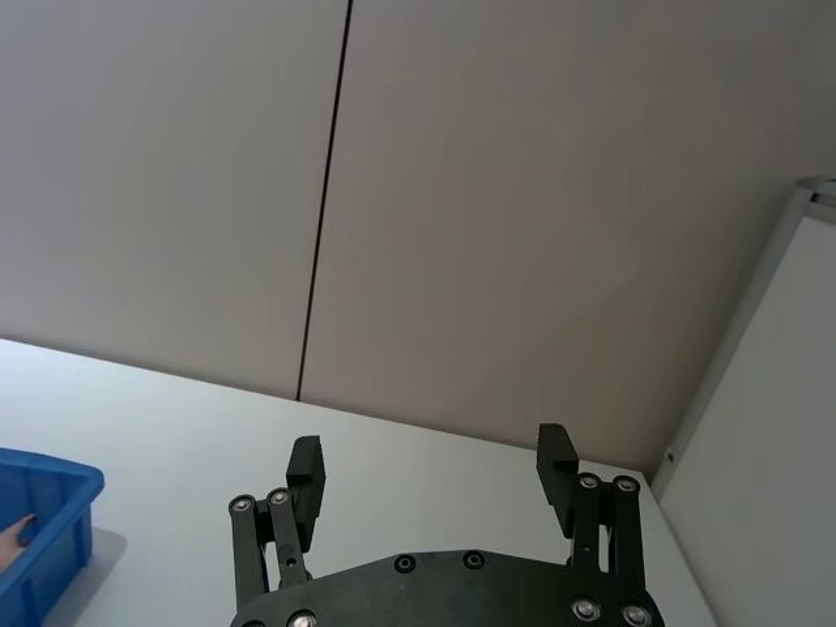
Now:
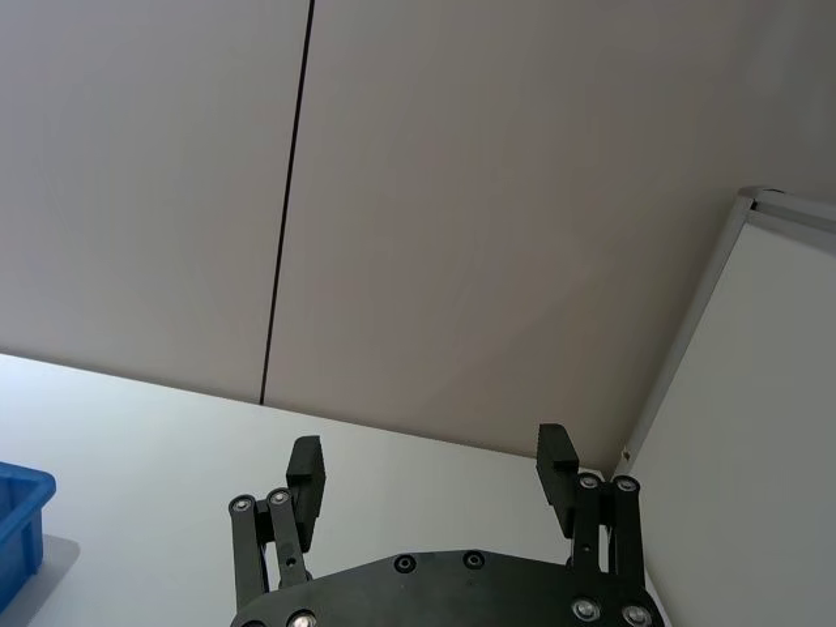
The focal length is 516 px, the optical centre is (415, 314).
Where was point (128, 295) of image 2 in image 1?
[167, 291]
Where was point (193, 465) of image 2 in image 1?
[233, 461]
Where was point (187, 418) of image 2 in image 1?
[225, 413]
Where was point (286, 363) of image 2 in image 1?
[322, 359]
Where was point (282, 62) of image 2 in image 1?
[321, 55]
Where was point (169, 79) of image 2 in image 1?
[208, 75]
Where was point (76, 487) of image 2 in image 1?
[121, 481]
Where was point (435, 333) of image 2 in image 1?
[473, 330]
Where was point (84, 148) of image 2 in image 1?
[125, 145]
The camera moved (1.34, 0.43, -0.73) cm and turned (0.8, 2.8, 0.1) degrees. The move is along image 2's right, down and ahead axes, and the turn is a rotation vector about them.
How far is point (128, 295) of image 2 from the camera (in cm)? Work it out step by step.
Same point in image 1: (167, 291)
Lens distortion: small
With the camera's turn undone = (167, 291) rotated by (-0.8, -2.8, -0.1) degrees = (135, 298)
Disparity in x = 135 − 128 = 7 px, too small to triangulate
Estimated depth ≈ 56.8 cm
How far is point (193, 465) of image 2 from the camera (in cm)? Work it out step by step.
Same point in image 1: (233, 461)
Lens distortion: small
With the camera's turn undone = (233, 461) rotated by (-0.8, -2.8, -0.1) degrees = (204, 472)
Disparity in x = 204 − 193 = 11 px
Pixels from centre = 204 − 415 = -211 px
Depth = (focal length × move right − pixels from centre × move ahead) / disparity = (516 × 1.34 − (-211) × (-0.73)) / 11 = (691.44 − 154.03) / 11 = 537.41 / 11 = 48.9 cm
